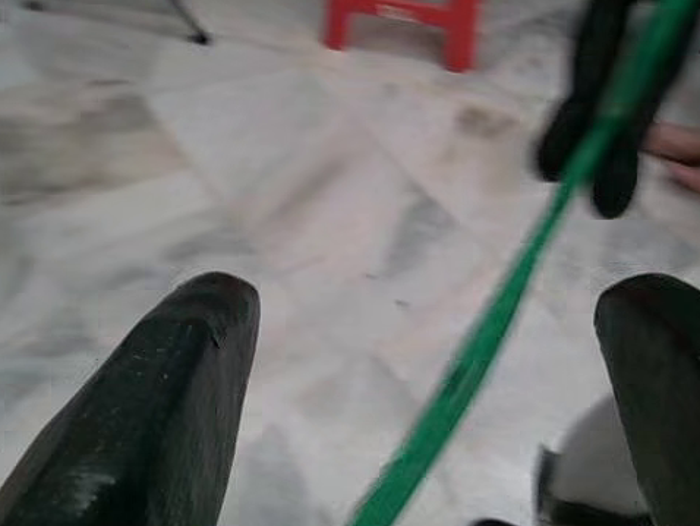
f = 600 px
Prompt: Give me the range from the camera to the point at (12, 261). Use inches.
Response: 38.2 inches

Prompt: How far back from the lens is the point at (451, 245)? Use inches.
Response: 39.5 inches

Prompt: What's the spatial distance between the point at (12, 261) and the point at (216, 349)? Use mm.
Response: 1033 millimeters

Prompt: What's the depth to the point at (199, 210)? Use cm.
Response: 103.4 centimeters

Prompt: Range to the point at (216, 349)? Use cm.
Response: 7.6 centimeters

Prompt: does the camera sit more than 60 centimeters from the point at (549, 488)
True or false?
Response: false

